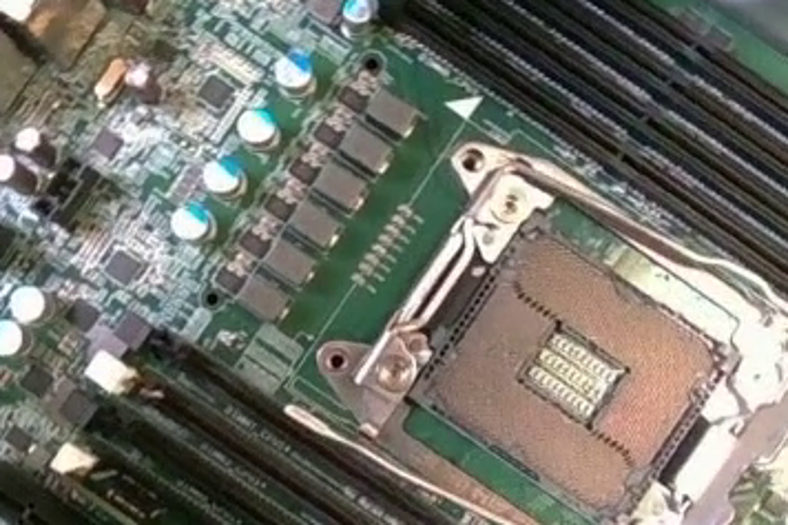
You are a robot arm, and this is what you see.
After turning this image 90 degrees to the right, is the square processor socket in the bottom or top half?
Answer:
Bottom
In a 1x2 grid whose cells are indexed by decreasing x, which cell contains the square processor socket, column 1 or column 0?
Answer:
Column 0
